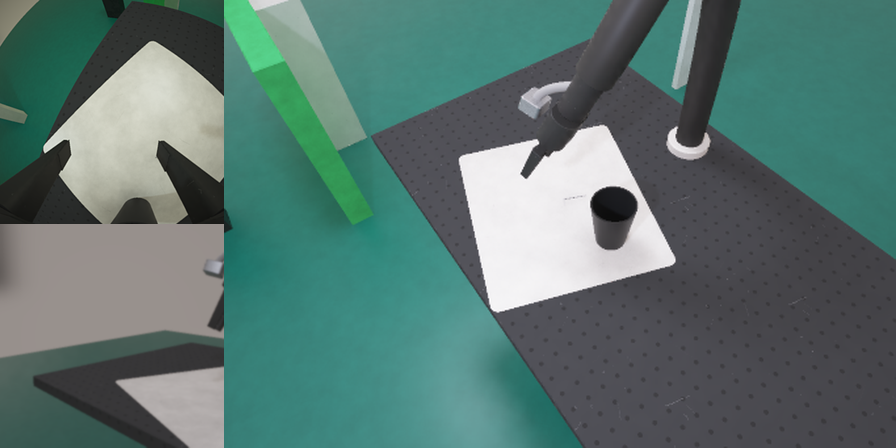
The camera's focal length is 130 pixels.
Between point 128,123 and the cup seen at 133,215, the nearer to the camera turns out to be the cup seen at 133,215.
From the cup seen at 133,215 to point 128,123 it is 16.6 centimeters.
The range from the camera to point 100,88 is 27.7 centimeters.
